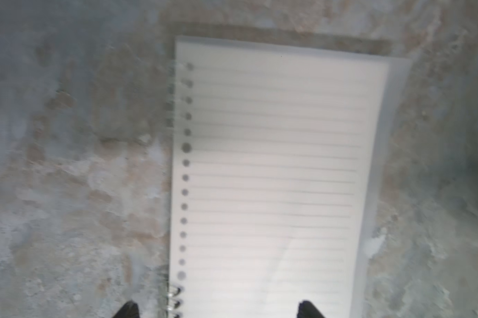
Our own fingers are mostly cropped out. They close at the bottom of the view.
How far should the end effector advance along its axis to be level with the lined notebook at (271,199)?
Along the tool axis, the lined notebook at (271,199) sits beyond the tool tip by 3.4 in.
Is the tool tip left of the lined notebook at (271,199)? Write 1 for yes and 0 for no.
1
